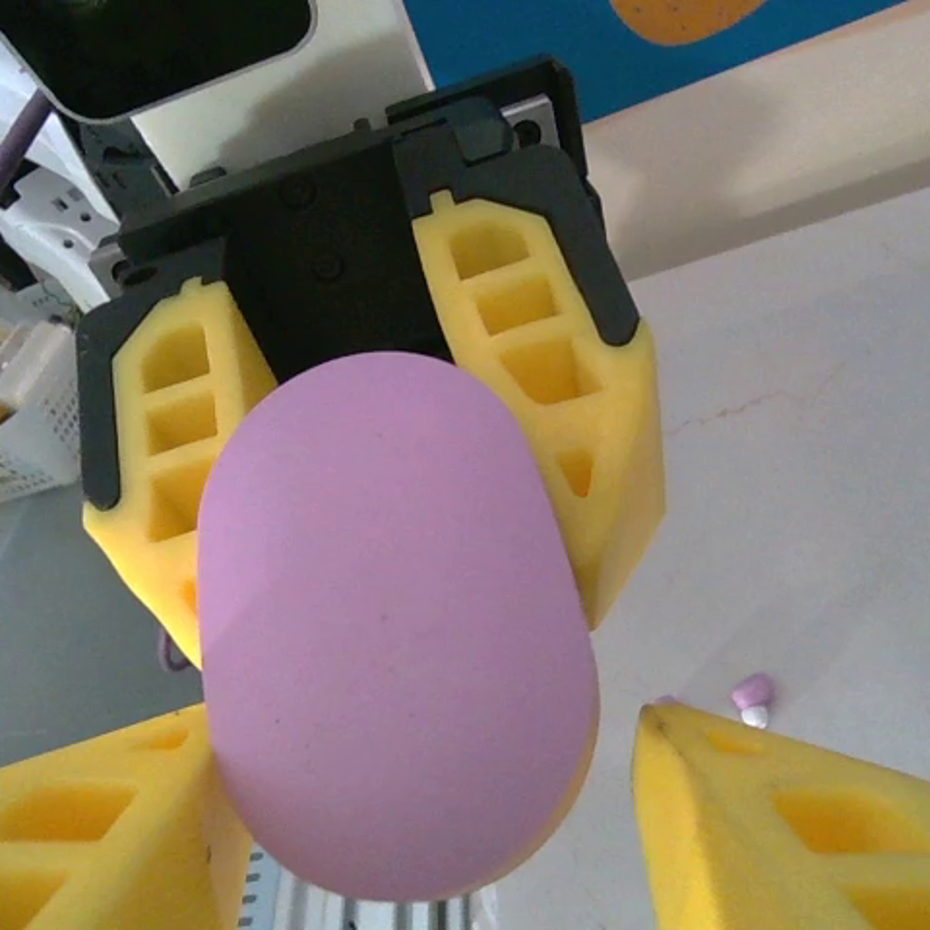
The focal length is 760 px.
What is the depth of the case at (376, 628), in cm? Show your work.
True size ≈ 3.8 cm
Edges: (202, 652), (581, 602)
Size in pixels = √((581 − 202)² + (652 − 602)²) = 382 px
Depth = focal length × true size ÷ size in pixels = 760 × 3.8 ÷ 382 = 7.6 cm
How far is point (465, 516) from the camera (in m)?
0.079
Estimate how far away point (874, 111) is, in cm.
63.1
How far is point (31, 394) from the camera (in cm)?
77.6
